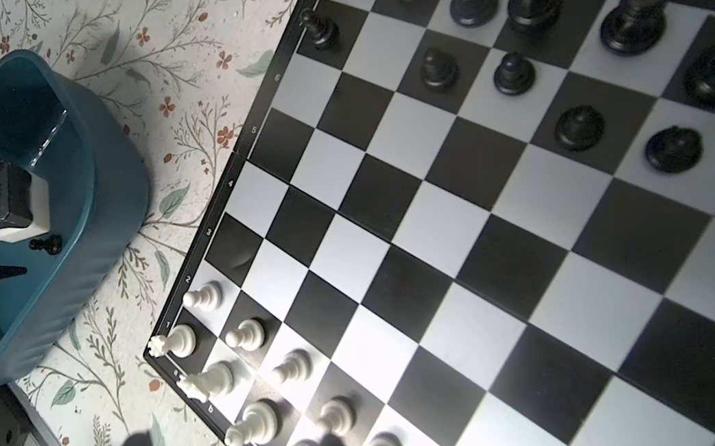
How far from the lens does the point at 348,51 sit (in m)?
0.252

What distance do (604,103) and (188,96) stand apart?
23.3cm

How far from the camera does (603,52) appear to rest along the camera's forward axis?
0.218 metres

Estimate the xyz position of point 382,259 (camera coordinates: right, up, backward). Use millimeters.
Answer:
(9, -16, -240)

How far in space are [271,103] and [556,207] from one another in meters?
0.149

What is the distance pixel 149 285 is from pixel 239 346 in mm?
92

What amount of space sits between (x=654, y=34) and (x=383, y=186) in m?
0.114

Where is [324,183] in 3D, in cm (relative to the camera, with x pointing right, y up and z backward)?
(-2.0, 2.0, -25.2)

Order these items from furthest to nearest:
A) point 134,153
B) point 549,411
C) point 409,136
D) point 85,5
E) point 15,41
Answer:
1. point 15,41
2. point 85,5
3. point 134,153
4. point 409,136
5. point 549,411

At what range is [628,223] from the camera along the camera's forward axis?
0.698 feet

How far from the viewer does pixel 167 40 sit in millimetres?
312

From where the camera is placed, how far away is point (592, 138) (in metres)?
0.213

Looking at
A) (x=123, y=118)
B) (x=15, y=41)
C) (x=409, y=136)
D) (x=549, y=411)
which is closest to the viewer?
(x=549, y=411)

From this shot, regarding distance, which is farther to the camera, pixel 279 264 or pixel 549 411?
pixel 279 264

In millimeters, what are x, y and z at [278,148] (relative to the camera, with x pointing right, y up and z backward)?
(-47, 41, -262)

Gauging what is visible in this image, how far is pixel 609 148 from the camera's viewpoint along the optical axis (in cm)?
21.6

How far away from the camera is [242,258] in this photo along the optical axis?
0.265m

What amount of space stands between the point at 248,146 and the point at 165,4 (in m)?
0.143

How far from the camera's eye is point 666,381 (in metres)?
0.208

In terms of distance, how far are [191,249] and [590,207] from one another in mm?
205

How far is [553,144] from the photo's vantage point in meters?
0.221

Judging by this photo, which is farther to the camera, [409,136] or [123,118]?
[123,118]

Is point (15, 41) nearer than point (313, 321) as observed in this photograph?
No
